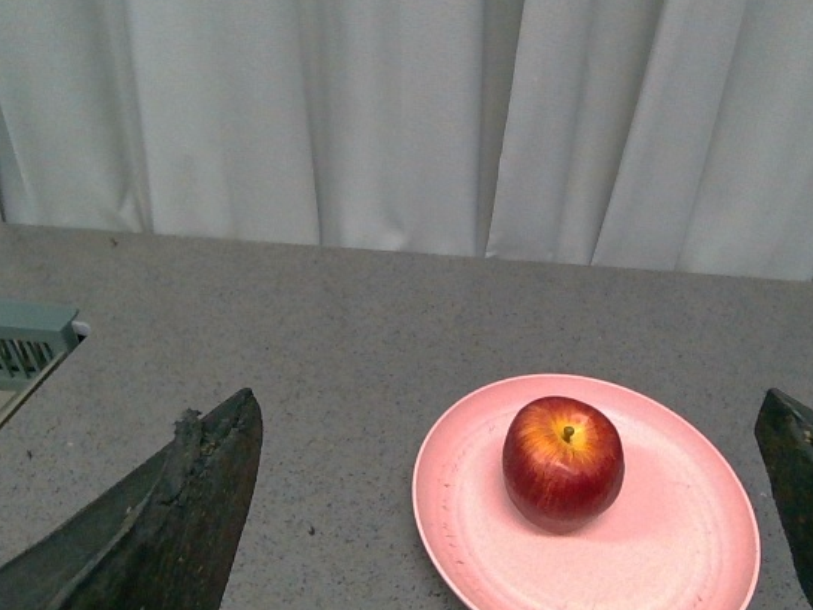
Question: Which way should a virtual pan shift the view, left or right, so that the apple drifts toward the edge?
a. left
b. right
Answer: a

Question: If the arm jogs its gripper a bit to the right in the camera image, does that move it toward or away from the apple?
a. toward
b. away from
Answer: a

